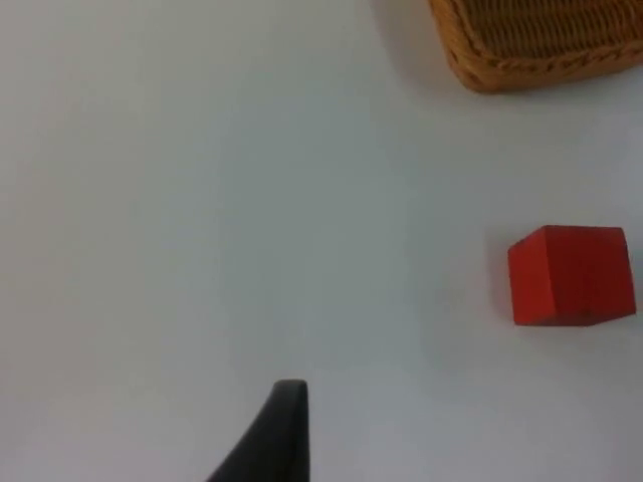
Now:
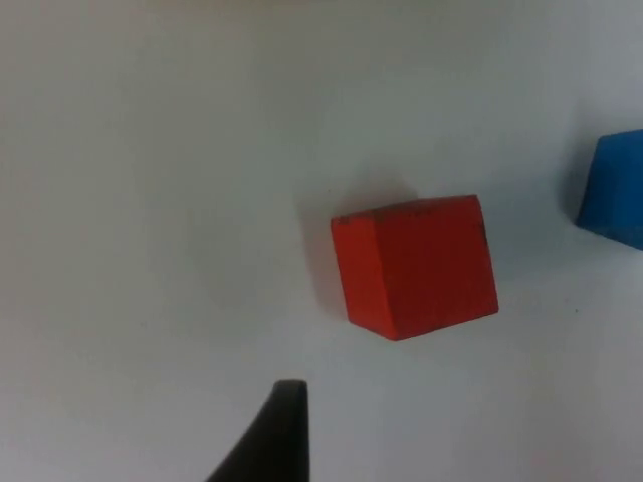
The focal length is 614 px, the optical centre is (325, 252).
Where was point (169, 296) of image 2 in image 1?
[388, 276]
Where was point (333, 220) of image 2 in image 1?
[510, 249]
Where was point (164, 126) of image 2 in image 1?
[403, 171]
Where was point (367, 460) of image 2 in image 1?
[519, 440]
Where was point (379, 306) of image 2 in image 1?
[543, 293]
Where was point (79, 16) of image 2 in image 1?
[365, 104]
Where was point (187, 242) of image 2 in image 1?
[405, 244]
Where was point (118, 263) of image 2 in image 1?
[360, 247]
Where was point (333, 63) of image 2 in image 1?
[518, 151]
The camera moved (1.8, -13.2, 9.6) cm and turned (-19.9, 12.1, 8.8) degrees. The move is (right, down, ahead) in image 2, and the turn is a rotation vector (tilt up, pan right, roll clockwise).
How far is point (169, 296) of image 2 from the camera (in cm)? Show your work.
Same point in image 1: (388, 276)
Lens distortion: small
With the camera's turn undone = (388, 276) rotated by (19.9, -12.1, -8.8) degrees = (243, 56)
Disparity in y = 56 - 296 = -240 px
Pixels from centre = 56 - 252 = -196 px
Depth = (focal length * move down - pixels from centre * move ahead) / disparity = (614 * (-13.2) - (-196) * 9.6) / (-240) = (-8104.8 - (-1881.6)) / (-240) = -6223.2 / (-240) = 25.9 cm
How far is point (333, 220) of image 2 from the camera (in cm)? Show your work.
Same point in image 1: (510, 249)
Lens distortion: small
With the camera's turn undone = (510, 249) rotated by (19.9, -12.1, -8.8) degrees = (363, 11)
Disparity in y = 11 - 220 = -209 px
Pixels from centre = 11 - 252 = -241 px
Depth = (focal length * move down - pixels from centre * move ahead) / disparity = (614 * (-13.2) - (-241) * 9.6) / (-209) = (-8104.8 - (-2313.6)) / (-209) = -5791.2 / (-209) = 27.7 cm
